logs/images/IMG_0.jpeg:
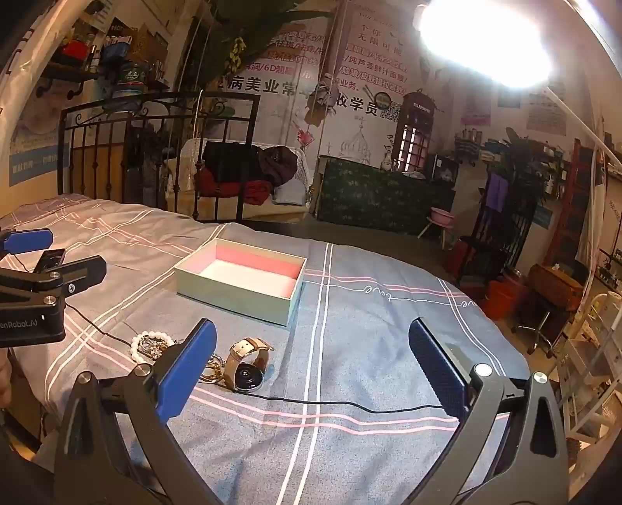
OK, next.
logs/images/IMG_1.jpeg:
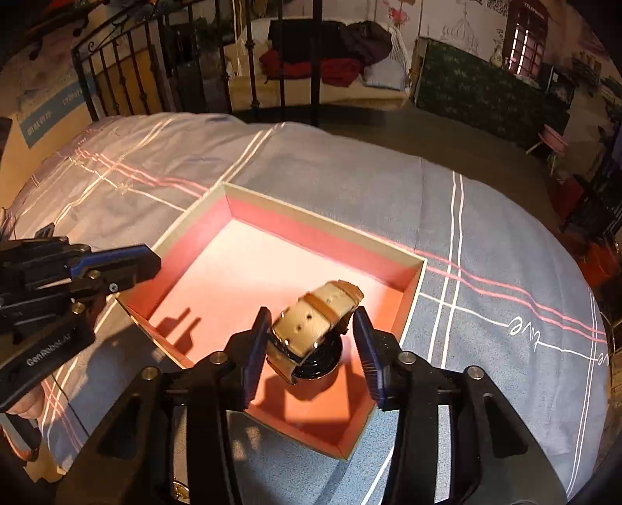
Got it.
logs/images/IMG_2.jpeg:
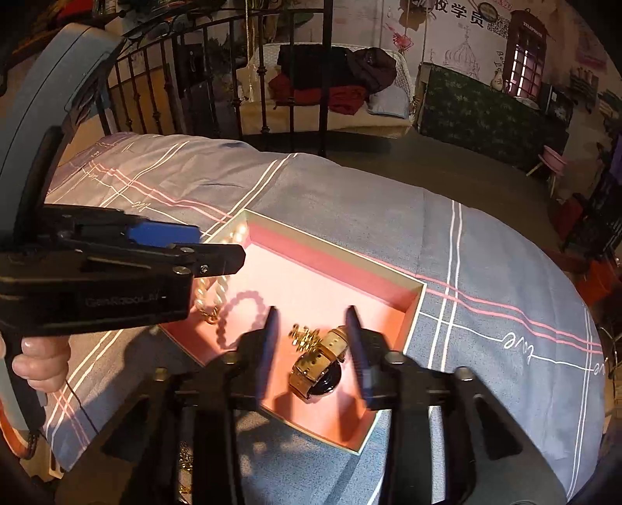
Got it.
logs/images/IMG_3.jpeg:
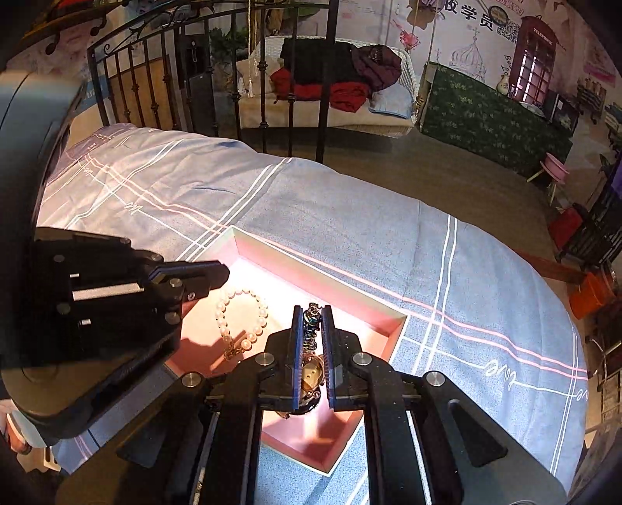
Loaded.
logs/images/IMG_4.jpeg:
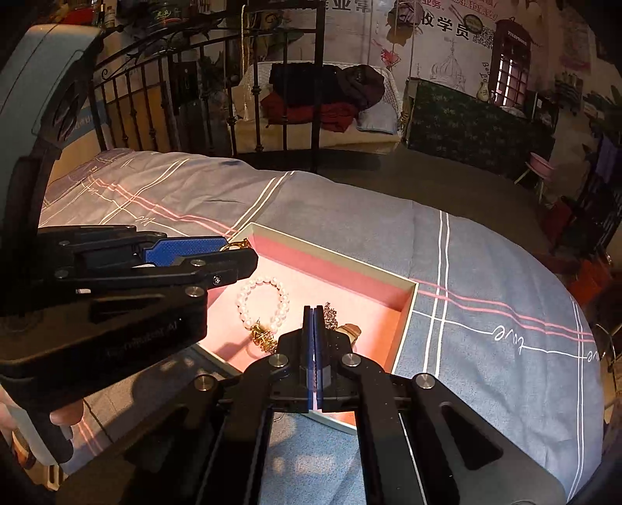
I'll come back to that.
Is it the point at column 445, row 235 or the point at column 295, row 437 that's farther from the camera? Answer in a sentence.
That would be the point at column 445, row 235.
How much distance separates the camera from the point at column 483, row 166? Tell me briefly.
Maybe 193.1 cm.
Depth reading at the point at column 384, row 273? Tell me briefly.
Approximately 22.9 cm.
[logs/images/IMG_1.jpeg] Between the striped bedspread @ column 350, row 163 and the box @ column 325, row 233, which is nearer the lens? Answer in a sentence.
The box sits closer.
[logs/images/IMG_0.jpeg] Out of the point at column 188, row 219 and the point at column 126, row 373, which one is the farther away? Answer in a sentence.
That would be the point at column 188, row 219.
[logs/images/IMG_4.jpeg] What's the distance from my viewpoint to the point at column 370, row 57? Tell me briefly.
177.4 cm, roughly.
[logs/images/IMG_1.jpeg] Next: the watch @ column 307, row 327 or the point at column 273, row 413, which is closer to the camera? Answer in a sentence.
The watch @ column 307, row 327 is nearer.
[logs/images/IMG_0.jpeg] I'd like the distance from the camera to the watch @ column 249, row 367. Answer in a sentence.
It's 24.7 cm away.
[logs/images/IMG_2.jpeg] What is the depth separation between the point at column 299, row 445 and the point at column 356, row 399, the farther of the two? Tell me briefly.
Just about 2.8 cm.
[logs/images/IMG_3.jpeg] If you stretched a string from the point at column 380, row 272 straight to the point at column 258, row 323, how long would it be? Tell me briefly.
Looks like 14.9 cm.
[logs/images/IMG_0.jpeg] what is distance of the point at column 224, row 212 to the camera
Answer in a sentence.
It's roughly 157.5 cm from the lens.
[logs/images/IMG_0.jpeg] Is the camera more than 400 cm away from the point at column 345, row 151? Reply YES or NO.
NO
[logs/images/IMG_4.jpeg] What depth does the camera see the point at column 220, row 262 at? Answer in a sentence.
It's roughly 11.9 cm from the lens.
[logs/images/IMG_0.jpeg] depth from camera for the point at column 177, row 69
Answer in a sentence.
I'd say 174.4 cm.
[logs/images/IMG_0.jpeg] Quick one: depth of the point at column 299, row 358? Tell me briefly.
Somewhere near 28.8 cm.
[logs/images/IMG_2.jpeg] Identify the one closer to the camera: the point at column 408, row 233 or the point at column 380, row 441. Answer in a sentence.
The point at column 380, row 441 is nearer the lens.
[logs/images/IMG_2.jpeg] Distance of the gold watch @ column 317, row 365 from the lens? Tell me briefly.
About 13.9 cm.
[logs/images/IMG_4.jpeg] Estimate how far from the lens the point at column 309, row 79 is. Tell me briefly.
About 128.3 cm.
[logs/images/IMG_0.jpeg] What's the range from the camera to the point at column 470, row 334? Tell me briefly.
Estimated at 37.3 cm.
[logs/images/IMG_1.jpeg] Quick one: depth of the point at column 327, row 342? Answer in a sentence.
I'd estimate 12.2 cm.
